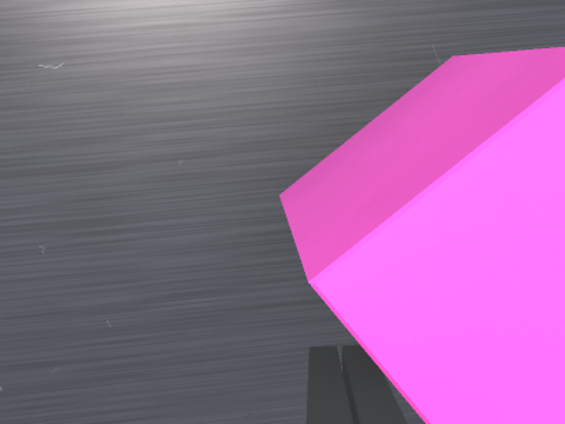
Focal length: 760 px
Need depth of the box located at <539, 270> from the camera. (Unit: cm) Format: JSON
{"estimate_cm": 13.3}

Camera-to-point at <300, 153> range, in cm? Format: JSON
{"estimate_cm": 22.5}

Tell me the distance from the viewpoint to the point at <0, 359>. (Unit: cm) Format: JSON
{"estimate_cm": 23.1}

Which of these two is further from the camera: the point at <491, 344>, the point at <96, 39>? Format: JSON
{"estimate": "point at <96, 39>"}

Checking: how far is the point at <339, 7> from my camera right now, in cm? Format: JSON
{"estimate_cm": 21.7}

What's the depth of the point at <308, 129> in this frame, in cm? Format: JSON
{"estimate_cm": 22.3}

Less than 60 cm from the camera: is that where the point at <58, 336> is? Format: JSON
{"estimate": true}

